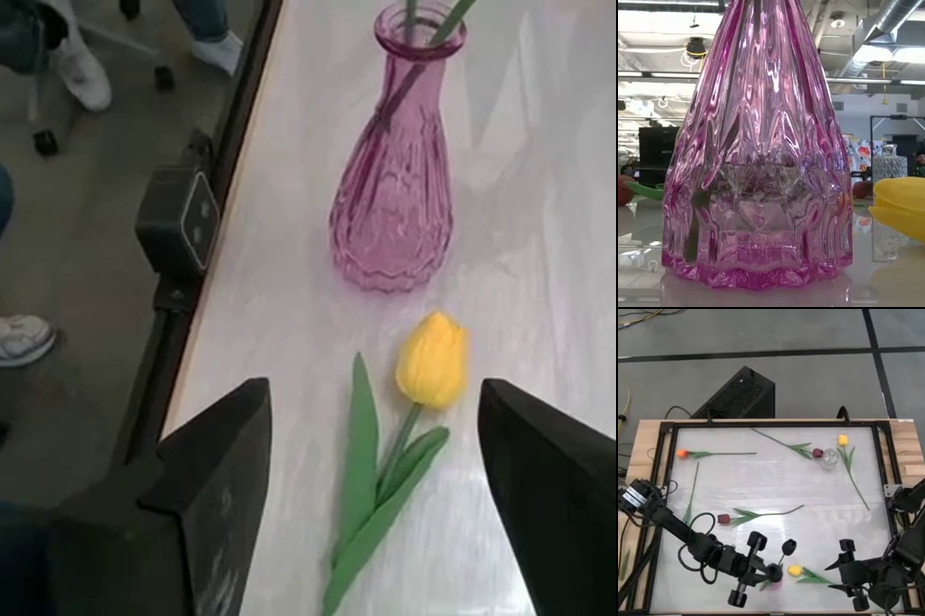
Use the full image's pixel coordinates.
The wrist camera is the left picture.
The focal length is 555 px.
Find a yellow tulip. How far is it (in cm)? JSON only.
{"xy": [433, 361], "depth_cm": 27.4}
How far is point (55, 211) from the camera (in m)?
1.56
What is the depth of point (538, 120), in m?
0.40
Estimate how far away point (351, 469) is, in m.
0.27
